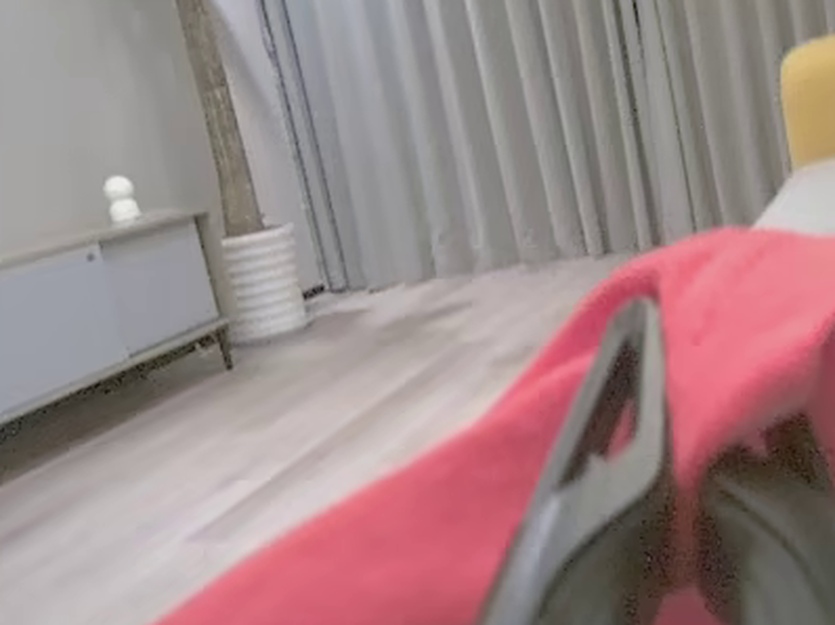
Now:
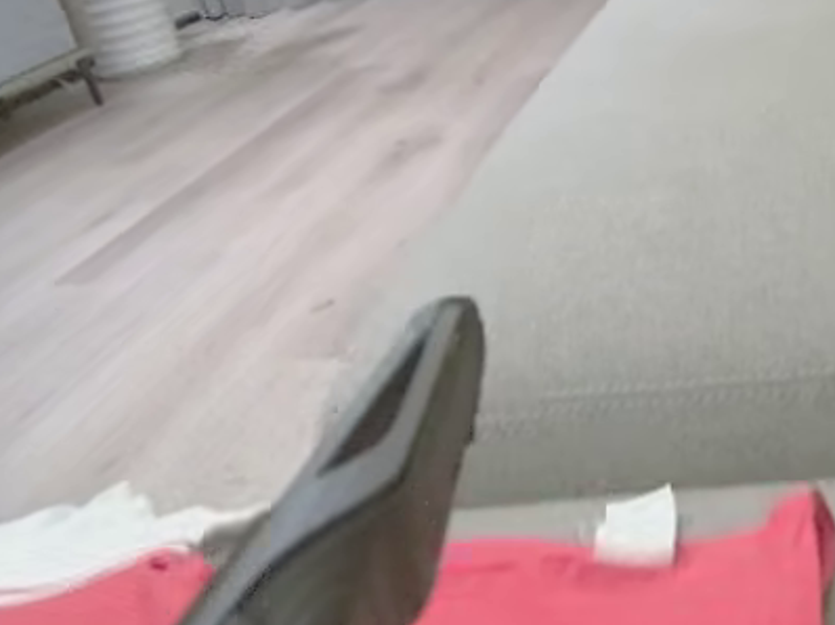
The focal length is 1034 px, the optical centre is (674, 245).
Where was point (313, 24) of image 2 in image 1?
[429, 298]
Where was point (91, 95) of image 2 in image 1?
[222, 360]
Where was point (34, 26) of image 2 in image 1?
[185, 297]
